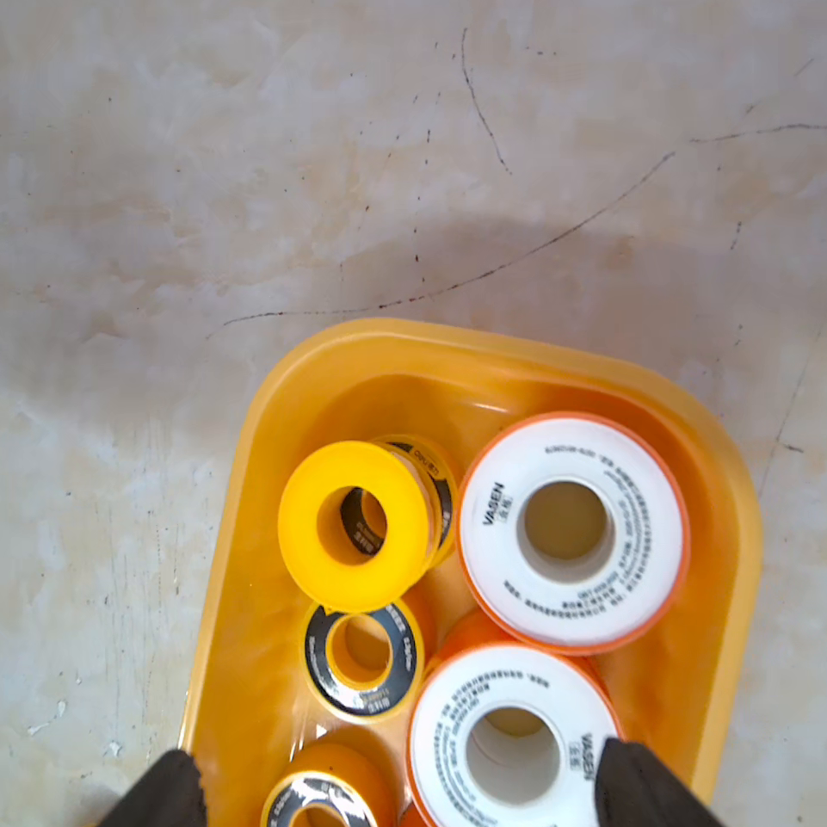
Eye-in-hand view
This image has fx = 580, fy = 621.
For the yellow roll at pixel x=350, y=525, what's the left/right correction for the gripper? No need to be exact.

left by 2 cm

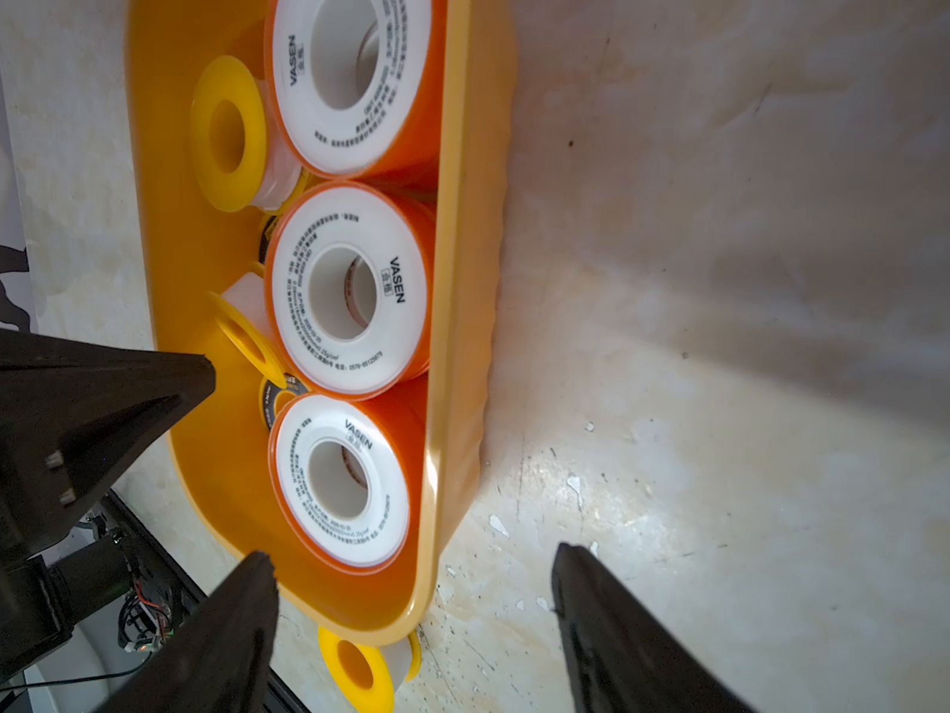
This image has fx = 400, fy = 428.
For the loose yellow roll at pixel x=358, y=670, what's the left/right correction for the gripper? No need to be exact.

left by 3 cm

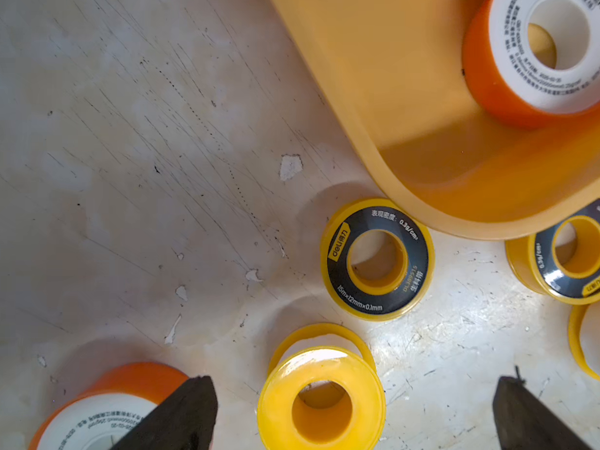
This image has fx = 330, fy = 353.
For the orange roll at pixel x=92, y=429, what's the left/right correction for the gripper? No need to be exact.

left by 11 cm

